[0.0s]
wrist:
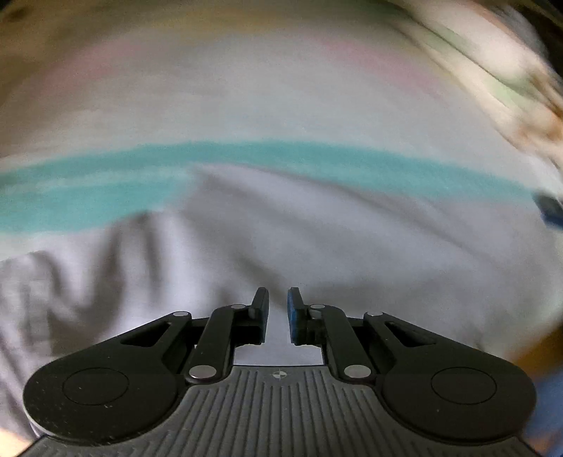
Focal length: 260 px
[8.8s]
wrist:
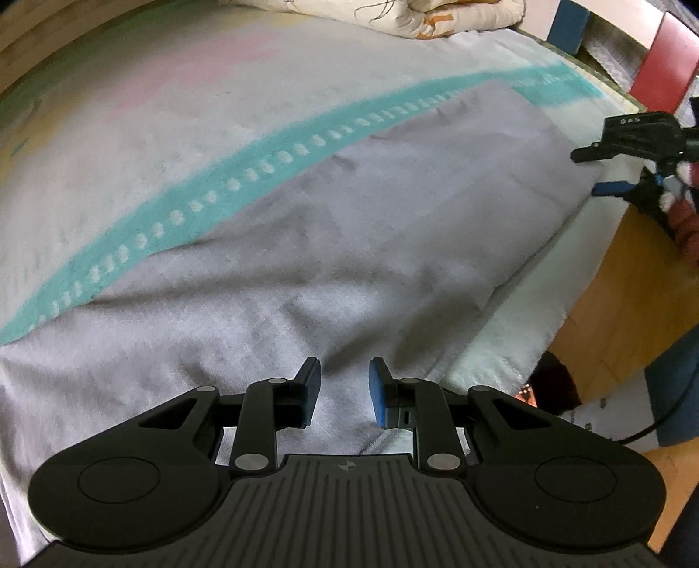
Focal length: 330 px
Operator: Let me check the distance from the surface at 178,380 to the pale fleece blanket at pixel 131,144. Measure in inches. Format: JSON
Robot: {"answer_in": 12.9}
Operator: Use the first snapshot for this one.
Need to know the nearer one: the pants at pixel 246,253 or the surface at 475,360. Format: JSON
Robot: {"answer": "surface at 475,360"}
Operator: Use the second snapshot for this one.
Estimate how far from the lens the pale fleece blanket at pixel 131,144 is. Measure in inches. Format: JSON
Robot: {"answer_in": 12.5}
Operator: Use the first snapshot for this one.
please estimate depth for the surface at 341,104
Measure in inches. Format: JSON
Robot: {"answer_in": 15.9}
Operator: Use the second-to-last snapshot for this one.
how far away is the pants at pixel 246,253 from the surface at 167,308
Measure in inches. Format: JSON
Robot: {"answer_in": 3.6}
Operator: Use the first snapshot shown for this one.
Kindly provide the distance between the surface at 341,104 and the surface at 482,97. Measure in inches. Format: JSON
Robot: {"answer_in": 23.3}
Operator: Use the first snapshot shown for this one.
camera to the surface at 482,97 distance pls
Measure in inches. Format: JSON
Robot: {"answer_in": 22.5}
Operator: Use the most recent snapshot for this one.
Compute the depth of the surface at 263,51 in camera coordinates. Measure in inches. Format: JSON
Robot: {"answer_in": 17.7}
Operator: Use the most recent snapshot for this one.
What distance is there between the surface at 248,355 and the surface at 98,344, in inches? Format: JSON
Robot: {"answer_in": 4.8}
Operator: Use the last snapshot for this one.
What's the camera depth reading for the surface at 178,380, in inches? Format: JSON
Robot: {"answer_in": 7.3}
